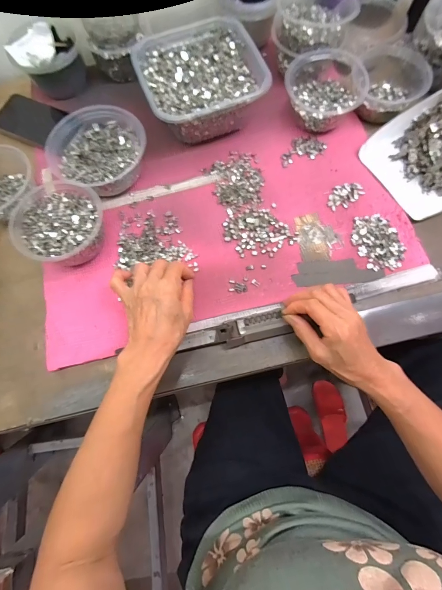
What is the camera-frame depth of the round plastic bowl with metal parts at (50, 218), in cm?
40.9
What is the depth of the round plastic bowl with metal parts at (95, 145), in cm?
44.2
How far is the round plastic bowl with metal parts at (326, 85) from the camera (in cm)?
45.8
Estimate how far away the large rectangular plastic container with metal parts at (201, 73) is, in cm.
46.4
